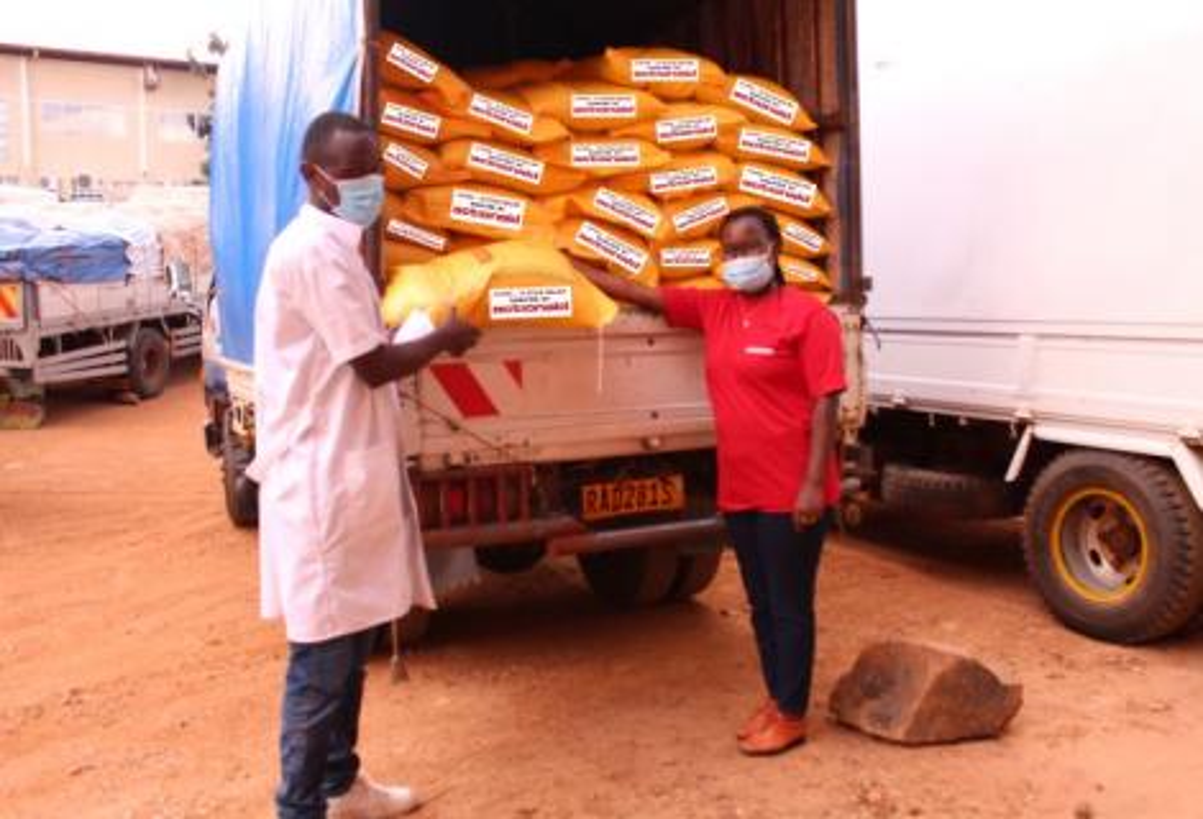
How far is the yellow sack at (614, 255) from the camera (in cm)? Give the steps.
Opposite edges: (558, 229), (657, 266)
Real span ≈ 38.3 cm
Apparent span = √((657 - 558)² + (266 - 229)²) = 106 px
Focal length ≈ 1270 px
Distance from the camera = focal length × real span / apparent span = 1270 × 38.3 / 106 = 458.9 cm
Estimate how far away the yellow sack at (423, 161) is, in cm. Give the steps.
Opposite edges: (385, 177), (467, 177)
Real span ≈ 28.1 cm
Apparent span = 467 - 385 = 82 px
Distance from the camera = focal length × real span / apparent span = 1270 × 28.1 / 82 = 435.2 cm
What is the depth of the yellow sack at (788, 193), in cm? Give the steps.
Opposite edges: (735, 177), (831, 207)
Real span ≈ 38.9 cm
Apparent span = √((831 - 735)² + (207 - 177)²) = 101 px
Distance from the camera = focal length × real span / apparent span = 1270 × 38.9 / 101 = 489.1 cm
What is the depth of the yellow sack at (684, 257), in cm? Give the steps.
Opposite edges: (657, 265), (719, 255)
Real span ≈ 23.5 cm
Apparent span = √((719 - 657)² + (265 - 255)²) = 63 px
Distance from the camera = focal length × real span / apparent span = 1270 × 23.5 / 63 = 473.7 cm
